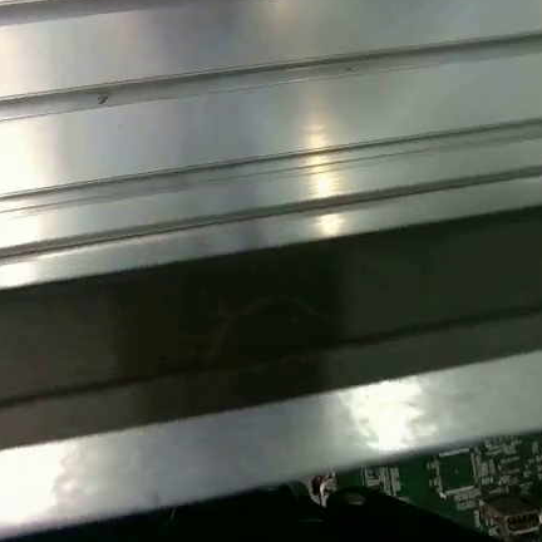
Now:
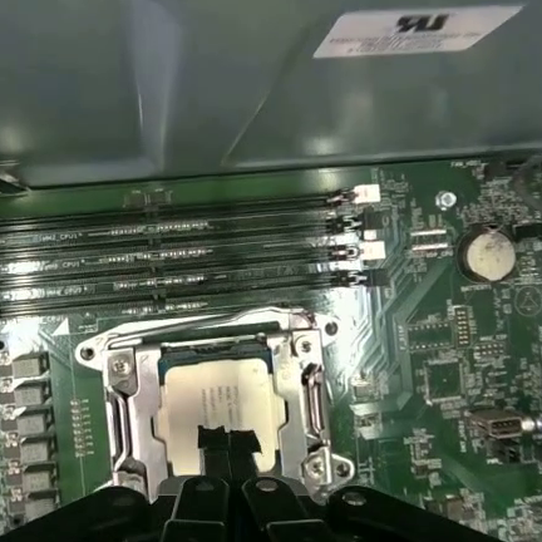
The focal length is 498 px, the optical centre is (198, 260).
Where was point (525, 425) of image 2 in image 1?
out of view
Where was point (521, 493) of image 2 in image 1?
out of view
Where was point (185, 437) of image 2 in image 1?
out of view
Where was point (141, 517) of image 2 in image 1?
on the gripper
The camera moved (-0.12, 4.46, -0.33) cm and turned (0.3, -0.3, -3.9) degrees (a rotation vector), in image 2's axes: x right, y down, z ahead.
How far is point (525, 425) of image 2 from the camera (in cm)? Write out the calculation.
Match in image 1: out of view, so can't triangulate
Depth by eye ~ 19.1 cm
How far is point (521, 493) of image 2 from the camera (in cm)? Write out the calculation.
Match in image 1: out of view, so can't triangulate
Depth by eye ~ 20.5 cm
